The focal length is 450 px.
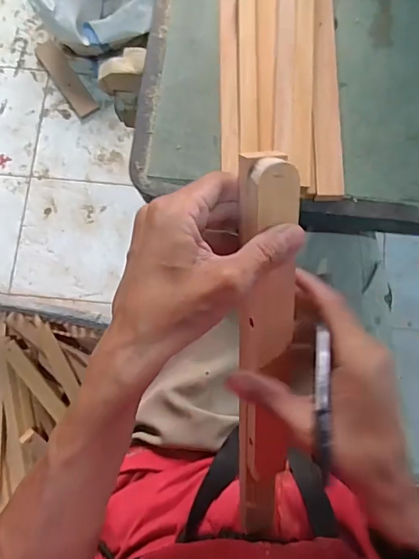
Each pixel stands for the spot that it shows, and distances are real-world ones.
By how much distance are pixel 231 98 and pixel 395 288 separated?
2.763 ft

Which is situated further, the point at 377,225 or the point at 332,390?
the point at 377,225

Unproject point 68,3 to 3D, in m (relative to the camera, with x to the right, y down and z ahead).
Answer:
(-0.340, -0.668, 1.079)

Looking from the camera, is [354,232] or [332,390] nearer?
[332,390]

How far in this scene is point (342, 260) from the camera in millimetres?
503

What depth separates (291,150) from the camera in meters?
0.389

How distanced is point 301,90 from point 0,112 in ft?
3.452

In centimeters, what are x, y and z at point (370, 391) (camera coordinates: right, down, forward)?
(9.7, 6.7, 27.2)

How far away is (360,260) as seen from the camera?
49.8 cm

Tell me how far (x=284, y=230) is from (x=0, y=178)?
1104mm

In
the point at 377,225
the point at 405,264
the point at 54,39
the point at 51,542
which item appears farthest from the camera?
the point at 54,39

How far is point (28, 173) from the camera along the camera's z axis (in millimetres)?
1166

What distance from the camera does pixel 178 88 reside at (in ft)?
1.474

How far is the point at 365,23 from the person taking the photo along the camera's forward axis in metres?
0.453

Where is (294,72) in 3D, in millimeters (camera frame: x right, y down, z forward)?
(76, -187, 397)

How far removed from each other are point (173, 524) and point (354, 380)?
230mm

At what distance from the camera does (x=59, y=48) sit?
1211 mm

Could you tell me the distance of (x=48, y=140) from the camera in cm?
118.4

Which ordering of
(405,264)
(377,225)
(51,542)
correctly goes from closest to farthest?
(51,542)
(377,225)
(405,264)

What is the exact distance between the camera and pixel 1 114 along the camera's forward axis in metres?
1.193

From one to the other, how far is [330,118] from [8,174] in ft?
3.233

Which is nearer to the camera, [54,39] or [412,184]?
[412,184]

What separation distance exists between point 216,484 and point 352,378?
0.196m
